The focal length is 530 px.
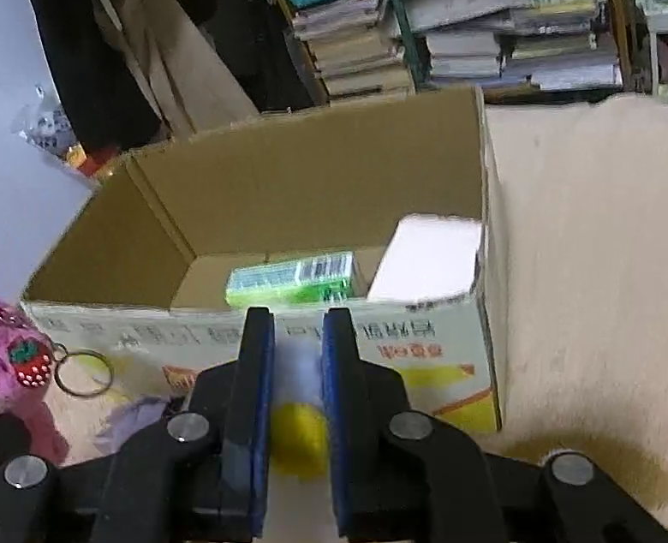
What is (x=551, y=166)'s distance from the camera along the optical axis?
0.359 meters

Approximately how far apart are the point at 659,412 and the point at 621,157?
19.9cm

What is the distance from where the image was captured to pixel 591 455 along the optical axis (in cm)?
22.1

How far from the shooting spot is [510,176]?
0.369 meters

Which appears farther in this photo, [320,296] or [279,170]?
[279,170]

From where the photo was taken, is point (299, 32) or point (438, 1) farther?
point (299, 32)

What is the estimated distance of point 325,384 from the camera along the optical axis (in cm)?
10.7

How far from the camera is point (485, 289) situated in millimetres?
174

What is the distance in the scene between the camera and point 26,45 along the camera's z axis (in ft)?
3.419

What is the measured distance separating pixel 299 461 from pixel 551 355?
204 mm

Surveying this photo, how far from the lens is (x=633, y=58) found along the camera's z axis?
2.871ft

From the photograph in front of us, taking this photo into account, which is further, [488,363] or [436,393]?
[436,393]

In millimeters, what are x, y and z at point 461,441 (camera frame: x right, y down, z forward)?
(21, 28, 82)

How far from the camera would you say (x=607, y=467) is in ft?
0.702

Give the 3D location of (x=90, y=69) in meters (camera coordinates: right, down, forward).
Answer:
(-0.504, -0.406, 0.952)

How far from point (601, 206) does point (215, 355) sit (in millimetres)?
257

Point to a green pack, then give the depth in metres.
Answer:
(290, 278), 0.286 metres

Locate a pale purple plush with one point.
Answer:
(140, 414)

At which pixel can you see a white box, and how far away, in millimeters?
(427, 259), 261 millimeters
